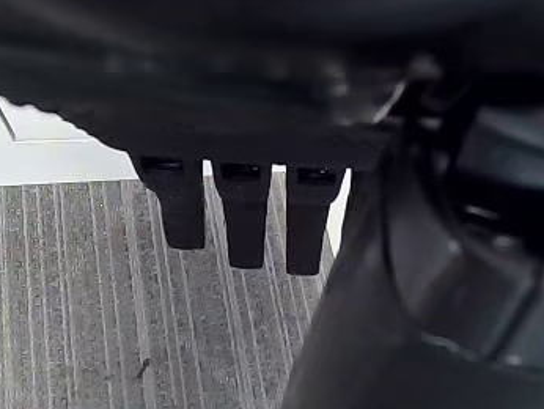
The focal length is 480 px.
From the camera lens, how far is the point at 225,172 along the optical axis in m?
0.12

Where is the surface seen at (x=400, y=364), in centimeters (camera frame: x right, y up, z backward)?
(1.5, -1.9, -5.4)

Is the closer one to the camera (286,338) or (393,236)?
(393,236)

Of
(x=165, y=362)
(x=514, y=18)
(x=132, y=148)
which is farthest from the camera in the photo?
(x=165, y=362)

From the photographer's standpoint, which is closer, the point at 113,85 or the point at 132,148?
the point at 113,85

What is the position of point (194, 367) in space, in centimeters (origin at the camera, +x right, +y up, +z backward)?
(-9.7, -20.2, -58.1)

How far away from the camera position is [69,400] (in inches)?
21.99

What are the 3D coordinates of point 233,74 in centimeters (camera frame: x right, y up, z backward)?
(-0.4, 1.4, -5.4)

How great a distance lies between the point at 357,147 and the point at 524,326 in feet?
0.16

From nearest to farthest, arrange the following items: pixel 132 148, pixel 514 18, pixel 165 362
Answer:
pixel 514 18 < pixel 132 148 < pixel 165 362

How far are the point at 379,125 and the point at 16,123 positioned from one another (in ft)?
2.06

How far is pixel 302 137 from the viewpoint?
0.296 feet

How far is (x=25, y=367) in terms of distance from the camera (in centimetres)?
57.0

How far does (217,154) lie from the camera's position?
0.10 m

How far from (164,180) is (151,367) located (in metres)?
0.51

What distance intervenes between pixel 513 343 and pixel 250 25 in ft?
0.14

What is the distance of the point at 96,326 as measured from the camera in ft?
1.94

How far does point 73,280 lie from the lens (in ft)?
2.00

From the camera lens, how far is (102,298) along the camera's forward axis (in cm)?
60.5

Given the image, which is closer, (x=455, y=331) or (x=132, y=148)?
(x=455, y=331)

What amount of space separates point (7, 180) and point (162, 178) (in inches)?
24.61

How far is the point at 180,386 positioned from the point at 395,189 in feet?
1.89

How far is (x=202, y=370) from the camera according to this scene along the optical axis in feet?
1.90
